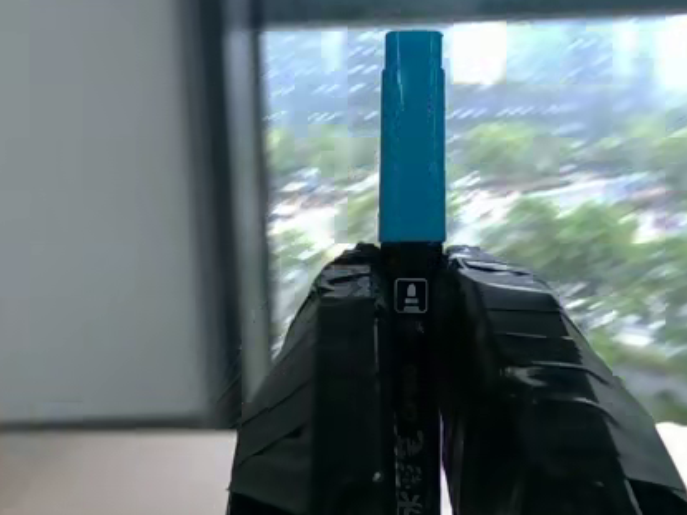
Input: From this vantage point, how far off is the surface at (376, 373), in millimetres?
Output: It's 63 millimetres away.
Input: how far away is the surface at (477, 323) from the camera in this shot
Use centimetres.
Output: Estimated at 7.3 centimetres.
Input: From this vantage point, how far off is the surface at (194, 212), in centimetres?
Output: It's 78.4 centimetres away.
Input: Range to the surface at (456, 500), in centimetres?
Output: The camera is 7.4 centimetres from the surface at (456, 500).
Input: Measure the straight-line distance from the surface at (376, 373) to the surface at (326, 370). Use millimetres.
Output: Estimated: 5 millimetres.
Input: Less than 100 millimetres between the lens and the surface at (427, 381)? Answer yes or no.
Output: yes
